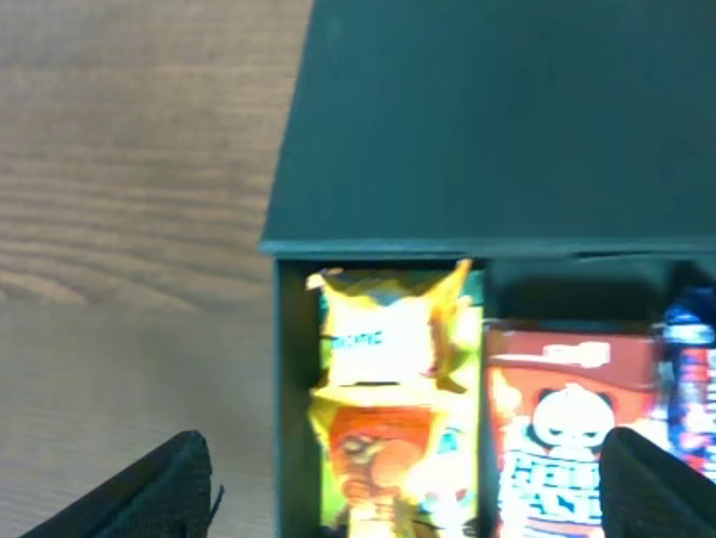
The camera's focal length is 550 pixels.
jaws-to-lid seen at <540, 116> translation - Right: 6 centimeters, then up: 4 centimeters, then forward: 15 centimeters.
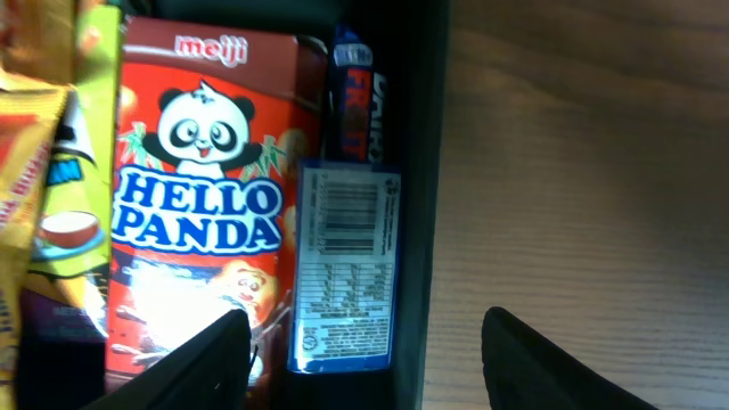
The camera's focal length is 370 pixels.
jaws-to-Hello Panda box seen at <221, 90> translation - Left: 5 centimeters, then up: 5 centimeters, then forward: 6 centimeters.
